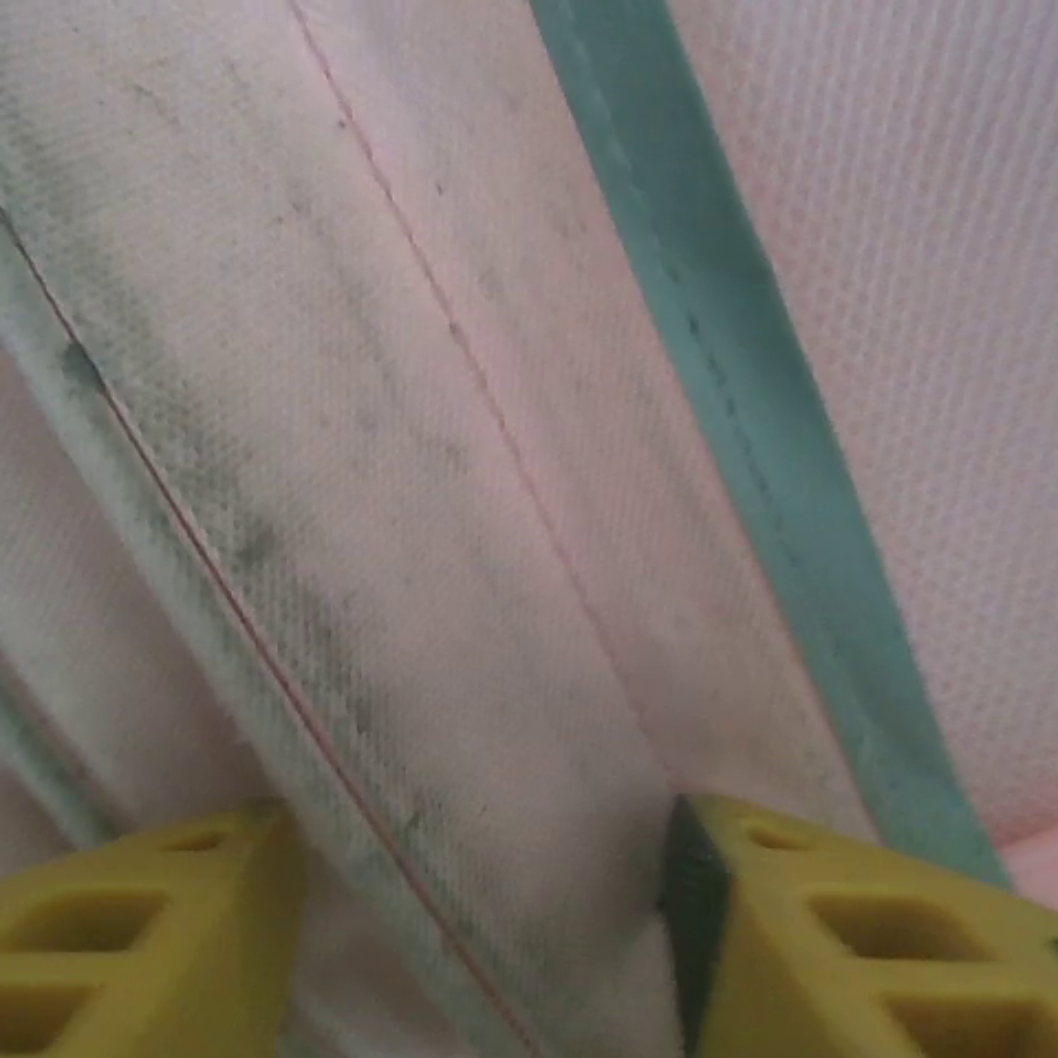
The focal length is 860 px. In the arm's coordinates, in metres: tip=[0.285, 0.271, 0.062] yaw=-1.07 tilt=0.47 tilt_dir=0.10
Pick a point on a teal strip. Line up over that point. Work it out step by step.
Teal strip: at (704, 276)
Where the gripper would land: (500, 853)
Error right in the picture: about 0.022 m
Error up in the picture: about 0.062 m
Picture right, in the arm's axes = (cos(yaw), sin(yaw)) = (cos(-1.07), sin(-1.07)) = (0.480, -0.877)
Picture up, in the arm's axes = (-sin(yaw), cos(yaw)) = (0.877, 0.480)
Move = error right * picture right + error up * picture up = 0.022 * (0.480, -0.877) + 0.062 * (0.877, 0.480) = (0.065, 0.010) m
Target = tip + move = (0.285, 0.271) + (0.065, 0.010) = (0.350, 0.281) m
Length of the move = sqrt(0.065^2 + 0.010^2) = 0.066 m
Lined up to begin with (within 0.02 m)? 0.066 >= 0.02, so no
